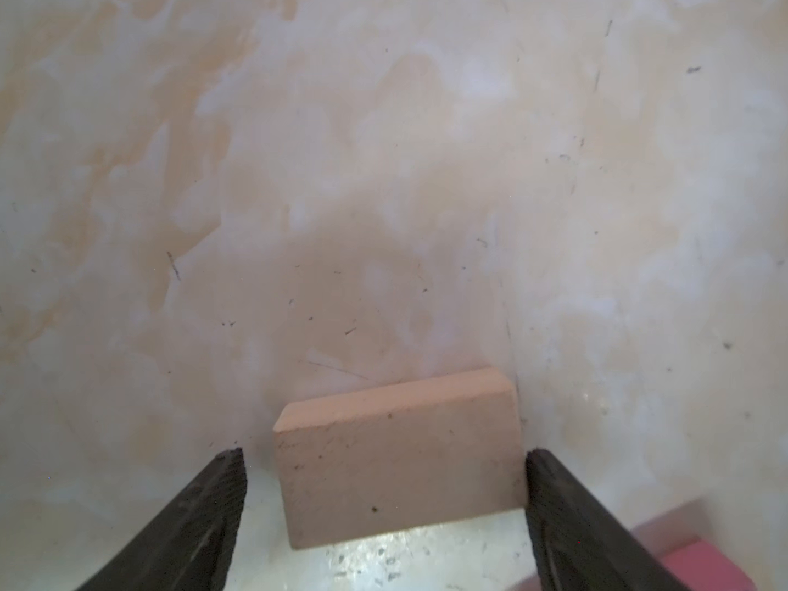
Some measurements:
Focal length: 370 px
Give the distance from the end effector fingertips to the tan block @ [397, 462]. Approximately 0.7 inches.
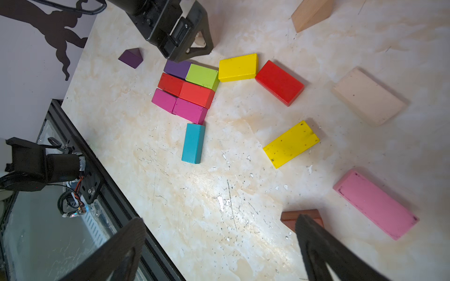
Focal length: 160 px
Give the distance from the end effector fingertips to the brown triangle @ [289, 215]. Approximately 5.2 inches.
